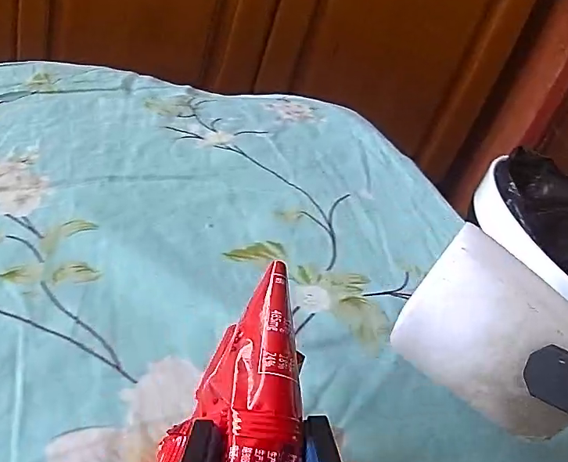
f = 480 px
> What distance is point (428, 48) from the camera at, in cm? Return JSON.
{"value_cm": 83.8}
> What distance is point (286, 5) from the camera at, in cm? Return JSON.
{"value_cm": 77.3}
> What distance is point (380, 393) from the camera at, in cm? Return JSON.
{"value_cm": 20.5}
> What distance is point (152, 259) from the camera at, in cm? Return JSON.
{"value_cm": 22.8}
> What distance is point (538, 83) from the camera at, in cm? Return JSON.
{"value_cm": 82.6}
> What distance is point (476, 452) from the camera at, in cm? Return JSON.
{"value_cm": 19.2}
